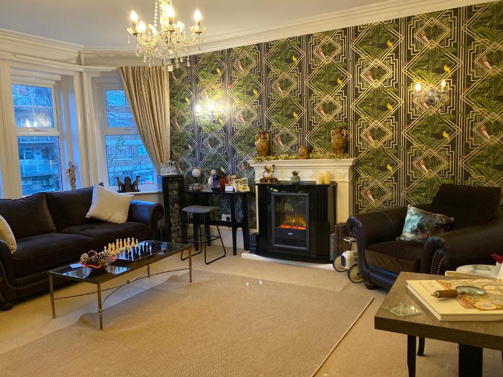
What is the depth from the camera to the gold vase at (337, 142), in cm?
464.8
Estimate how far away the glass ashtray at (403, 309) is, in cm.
155.5
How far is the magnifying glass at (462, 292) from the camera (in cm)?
161.0
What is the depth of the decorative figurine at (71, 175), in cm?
557.4
